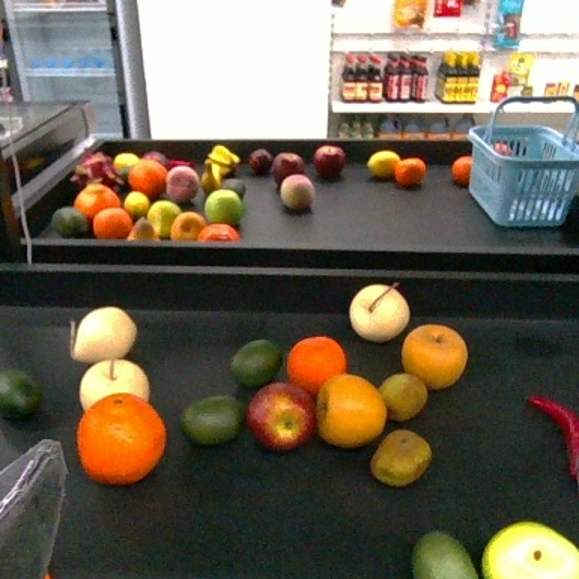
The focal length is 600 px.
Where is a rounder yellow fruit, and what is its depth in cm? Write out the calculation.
Position in the image: (352, 412)
Edges: (351, 375), (351, 447)
Size in the image = 447 - 375 = 72 px
True size ≈ 8.4 cm
Distance from the camera = focal length × true size / size in the image = 600 × 8.4 / 72 = 70.0 cm
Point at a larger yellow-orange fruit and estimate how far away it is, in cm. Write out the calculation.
Position in the image: (433, 349)
Edges: (402, 356), (466, 356)
Size in the image = 466 - 402 = 64 px
True size ≈ 8.4 cm
Distance from the camera = focal length × true size / size in the image = 600 × 8.4 / 64 = 78.8 cm
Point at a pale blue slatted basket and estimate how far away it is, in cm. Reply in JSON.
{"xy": [527, 166], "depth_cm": 129.0}
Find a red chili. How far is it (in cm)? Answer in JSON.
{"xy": [573, 427], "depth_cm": 70.9}
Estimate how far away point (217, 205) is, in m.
1.32
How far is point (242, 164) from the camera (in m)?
1.76
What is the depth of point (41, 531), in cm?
9.1
